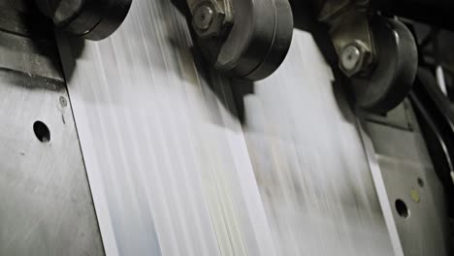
1. How wide does the hand have to open to take the metal roller at (388, 67), in m? Roughly is fine.
0.03
2. Distance of the metal bolt at (350, 57) relative to the metal roller at (388, 67), in m? Roughly is fine.
0.03
3. Quick one: is the hex nut at (354, 58) under 0.01m wide?
No
